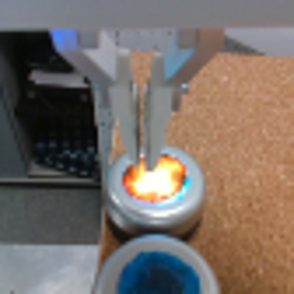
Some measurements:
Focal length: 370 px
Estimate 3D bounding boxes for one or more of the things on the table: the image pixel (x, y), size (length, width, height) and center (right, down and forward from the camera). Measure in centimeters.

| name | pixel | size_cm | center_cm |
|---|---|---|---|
| silver metal can | [176, 215] | [6.6, 5.9, 3.8] | [0.5, 3.7, 24.9] |

